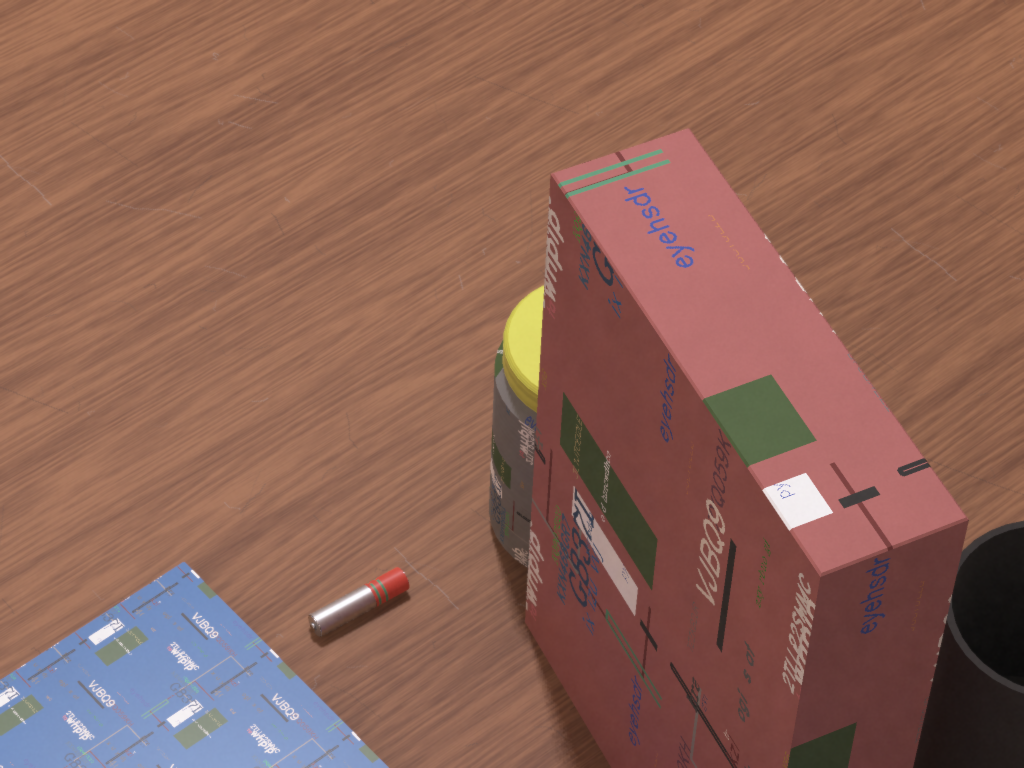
What's the depth of the point at (907, 760) in this frame? Round it. Answer: Approximately 116cm.
At what distance from the camera does the battery seen at (358, 602) appear? Round it. Answer: Approximately 134cm.
How far from the camera would you say the point at (800, 254) is? Round it. Answer: Approximately 149cm.
